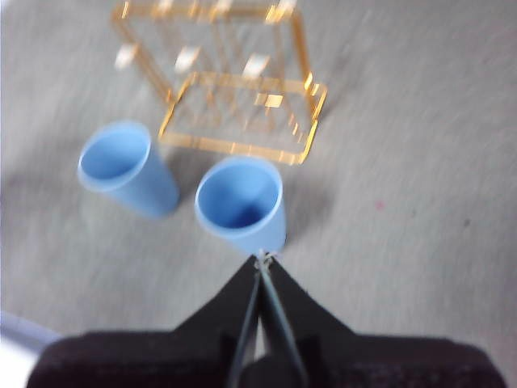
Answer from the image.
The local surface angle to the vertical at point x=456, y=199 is 90 deg.
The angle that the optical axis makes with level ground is 59 deg.
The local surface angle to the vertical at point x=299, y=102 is 88 deg.
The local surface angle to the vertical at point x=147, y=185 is 6 deg.
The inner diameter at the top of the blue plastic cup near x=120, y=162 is 7.7 centimetres.
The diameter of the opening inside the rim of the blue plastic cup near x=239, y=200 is 8.0 centimetres.
